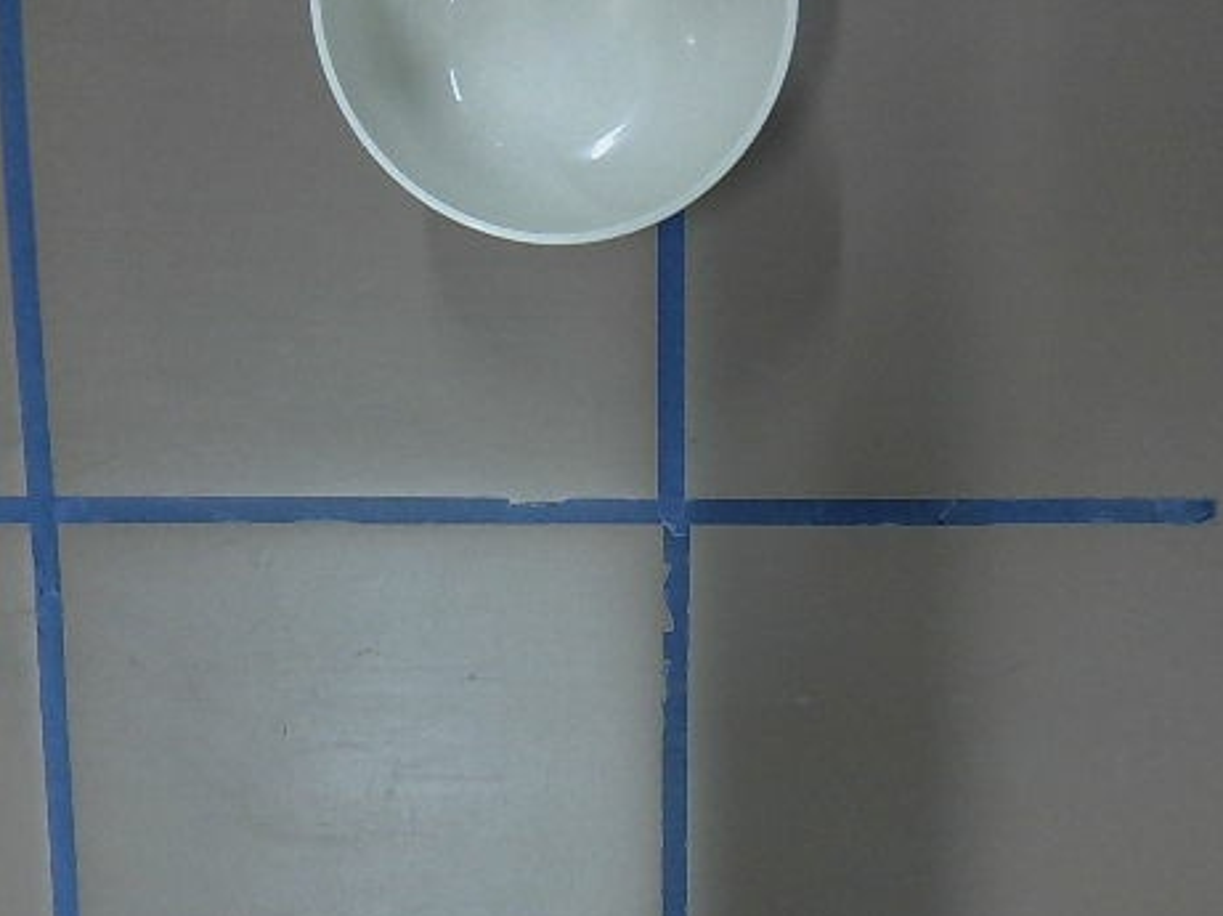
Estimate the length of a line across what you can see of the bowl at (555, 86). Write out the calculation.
Real size ≈ 13.9 cm
Edge pixels: (332, 88), (778, 88)
Size in the image = 778 - 332 = 446 px
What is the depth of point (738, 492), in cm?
46.9
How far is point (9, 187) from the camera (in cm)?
45.0
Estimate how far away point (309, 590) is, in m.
0.472
